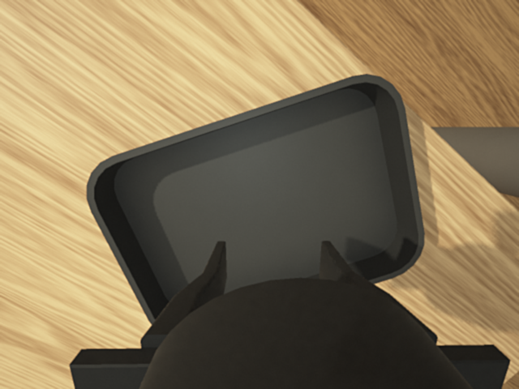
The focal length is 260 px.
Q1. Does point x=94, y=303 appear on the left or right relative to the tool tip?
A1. Point x=94, y=303? left.

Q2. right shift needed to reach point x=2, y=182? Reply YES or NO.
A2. NO

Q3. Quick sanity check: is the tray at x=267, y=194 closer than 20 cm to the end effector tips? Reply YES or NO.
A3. YES

